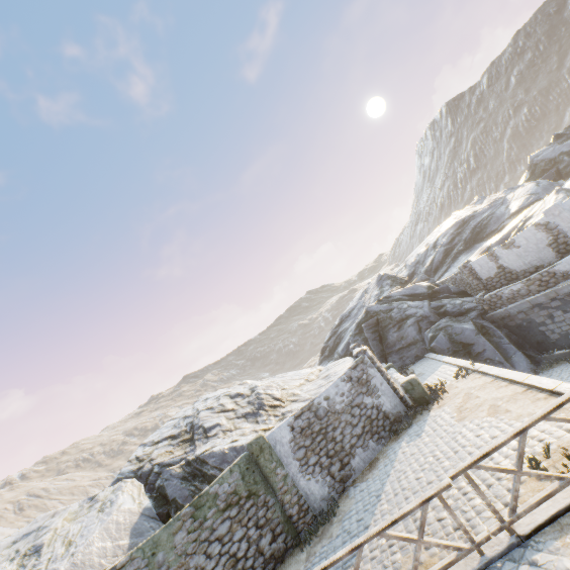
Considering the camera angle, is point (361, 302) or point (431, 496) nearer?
point (431, 496)

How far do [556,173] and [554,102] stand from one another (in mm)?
71924

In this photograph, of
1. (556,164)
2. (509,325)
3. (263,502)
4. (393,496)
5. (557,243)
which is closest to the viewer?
(393,496)

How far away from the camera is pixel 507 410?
29.8ft

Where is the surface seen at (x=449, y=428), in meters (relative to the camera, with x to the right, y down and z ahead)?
(5.14, 4.49, 10.40)

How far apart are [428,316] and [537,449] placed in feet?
48.8

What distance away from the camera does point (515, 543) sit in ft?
17.7

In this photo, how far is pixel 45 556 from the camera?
1041cm

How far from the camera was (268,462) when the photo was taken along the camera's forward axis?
10.8m

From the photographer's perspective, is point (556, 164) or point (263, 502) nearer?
point (263, 502)

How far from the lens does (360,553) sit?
5.87 m

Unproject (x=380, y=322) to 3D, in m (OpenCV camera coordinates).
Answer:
(6.96, 2.77, 23.94)

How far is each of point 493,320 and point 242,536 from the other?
17.8 m

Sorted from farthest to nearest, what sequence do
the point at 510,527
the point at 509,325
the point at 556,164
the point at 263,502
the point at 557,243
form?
the point at 556,164 > the point at 509,325 > the point at 557,243 > the point at 263,502 > the point at 510,527

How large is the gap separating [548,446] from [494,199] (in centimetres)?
3171

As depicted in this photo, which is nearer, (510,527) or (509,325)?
(510,527)

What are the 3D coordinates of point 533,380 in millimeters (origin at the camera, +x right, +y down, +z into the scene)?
(6964, 2683, 9317)

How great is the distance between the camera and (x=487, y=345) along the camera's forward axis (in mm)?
18564

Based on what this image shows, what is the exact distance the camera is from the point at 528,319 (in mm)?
17842

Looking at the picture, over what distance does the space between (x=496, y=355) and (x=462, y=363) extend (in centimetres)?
537

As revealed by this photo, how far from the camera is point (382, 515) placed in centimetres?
856

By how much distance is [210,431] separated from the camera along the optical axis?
58.1 ft

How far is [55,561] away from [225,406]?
36.3ft
